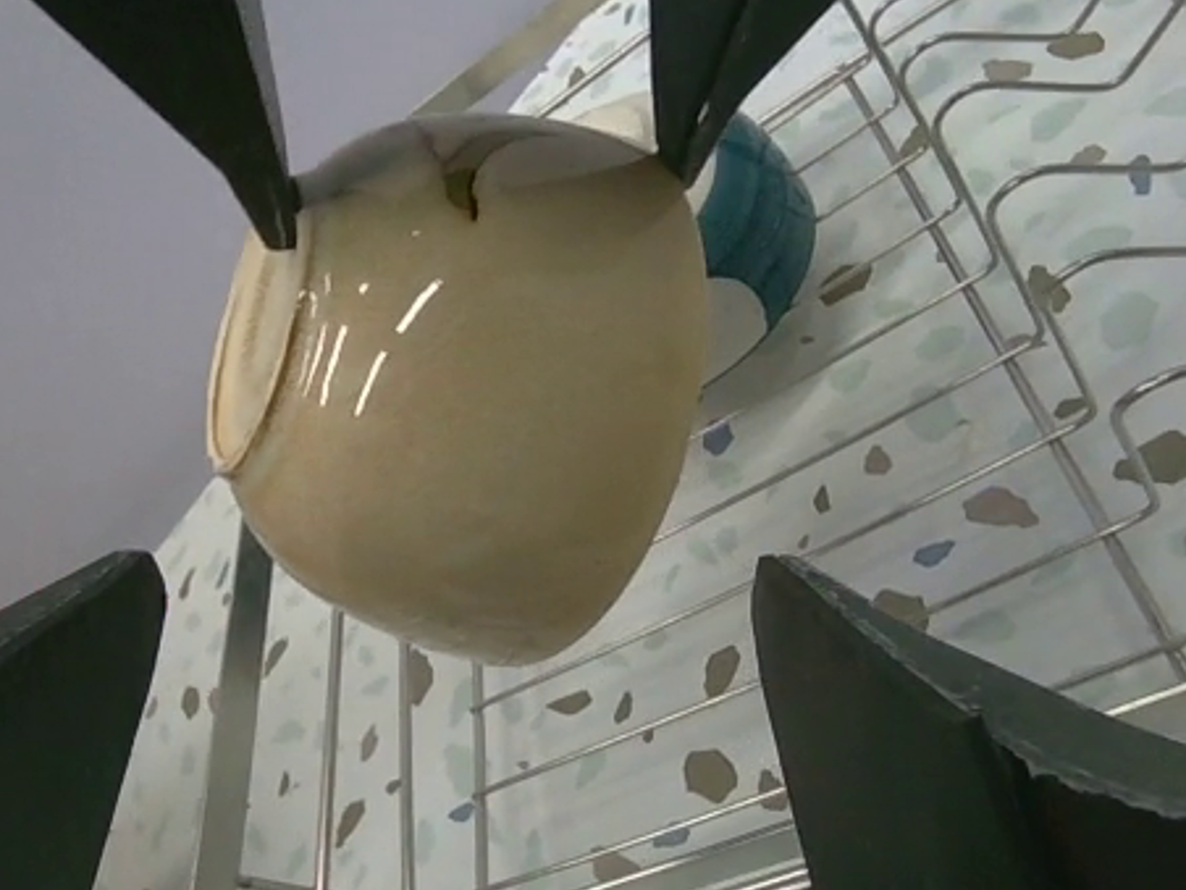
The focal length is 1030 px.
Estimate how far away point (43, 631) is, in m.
0.111
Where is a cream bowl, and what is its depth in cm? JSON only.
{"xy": [457, 381], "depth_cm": 16.4}
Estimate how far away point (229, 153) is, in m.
0.157
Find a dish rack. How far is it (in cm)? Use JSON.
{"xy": [1029, 416], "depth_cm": 29.2}
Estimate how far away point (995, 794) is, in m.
0.079
